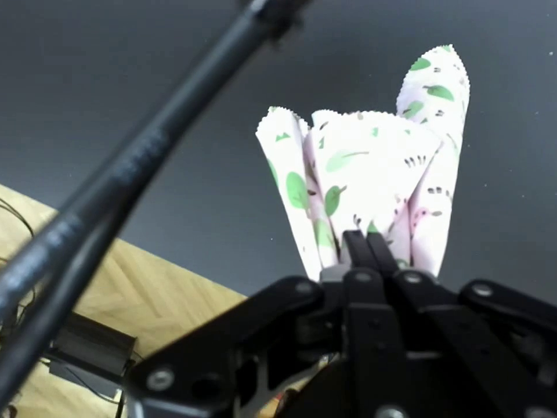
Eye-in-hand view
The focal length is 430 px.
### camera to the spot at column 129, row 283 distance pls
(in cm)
196.9 cm

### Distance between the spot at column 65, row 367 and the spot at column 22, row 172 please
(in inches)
73.7 in

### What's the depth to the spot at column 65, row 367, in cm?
215.6 cm

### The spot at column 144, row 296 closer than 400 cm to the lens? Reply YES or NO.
YES

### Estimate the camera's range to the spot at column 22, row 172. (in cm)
63.4 cm

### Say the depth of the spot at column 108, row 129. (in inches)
22.1 in

